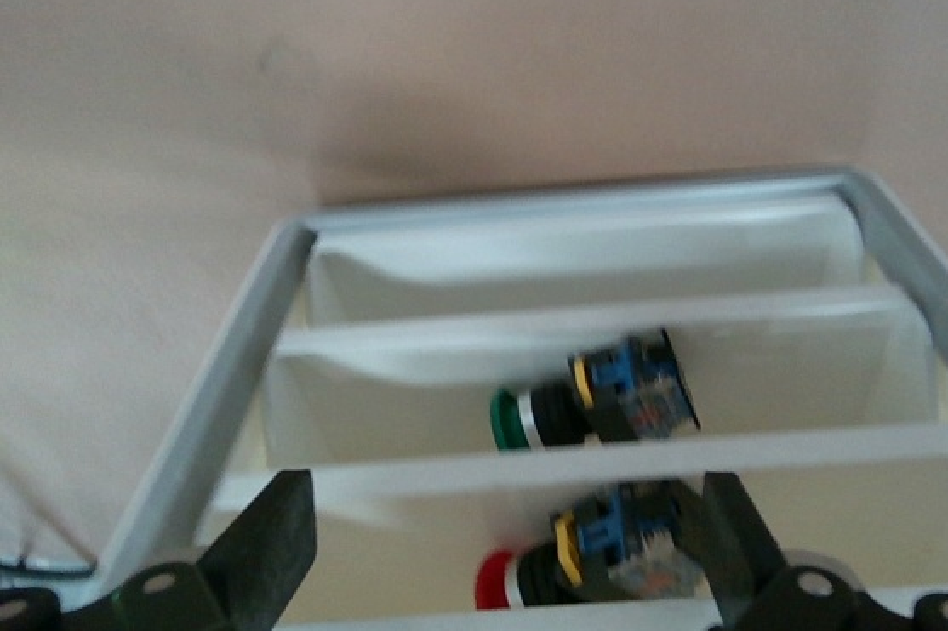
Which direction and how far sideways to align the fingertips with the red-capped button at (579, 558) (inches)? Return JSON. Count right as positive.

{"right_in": 0.8}

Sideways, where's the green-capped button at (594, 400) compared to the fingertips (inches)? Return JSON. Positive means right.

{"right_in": 1.1}

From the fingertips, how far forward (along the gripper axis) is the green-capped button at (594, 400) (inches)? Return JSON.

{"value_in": 3.4}

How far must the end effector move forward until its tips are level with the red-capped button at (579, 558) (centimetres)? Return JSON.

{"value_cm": 3.6}

